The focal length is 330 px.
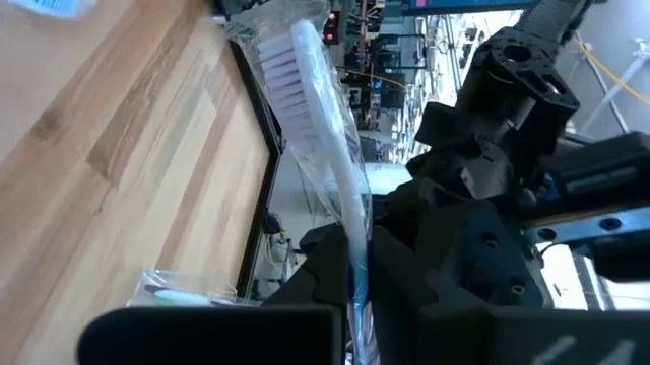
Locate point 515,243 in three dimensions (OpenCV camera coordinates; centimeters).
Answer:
(8.3, 2.6, 14.3)

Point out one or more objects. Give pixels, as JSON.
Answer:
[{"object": "wrapped toothbrush", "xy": [325, 152]}]

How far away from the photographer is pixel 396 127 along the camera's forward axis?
18.042 feet

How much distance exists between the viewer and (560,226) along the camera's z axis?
5.80 inches

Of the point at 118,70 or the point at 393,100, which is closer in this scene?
the point at 118,70

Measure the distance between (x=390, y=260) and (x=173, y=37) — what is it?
0.372 m

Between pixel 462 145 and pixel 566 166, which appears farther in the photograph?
pixel 462 145

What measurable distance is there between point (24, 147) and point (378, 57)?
18.383 ft

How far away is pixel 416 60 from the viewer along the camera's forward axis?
5.385 metres

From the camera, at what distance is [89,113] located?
0.830ft

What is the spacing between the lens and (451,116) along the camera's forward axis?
25.3 cm

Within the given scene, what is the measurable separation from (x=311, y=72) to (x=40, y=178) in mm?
226

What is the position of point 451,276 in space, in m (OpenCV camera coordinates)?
(0.052, 0.038, 0.134)

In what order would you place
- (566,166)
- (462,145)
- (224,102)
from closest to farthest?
1. (566,166)
2. (462,145)
3. (224,102)

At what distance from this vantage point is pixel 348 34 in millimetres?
5422

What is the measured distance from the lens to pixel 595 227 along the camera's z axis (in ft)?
0.467

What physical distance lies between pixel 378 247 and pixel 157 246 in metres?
0.320

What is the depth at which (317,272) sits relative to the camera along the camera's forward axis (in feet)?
0.236
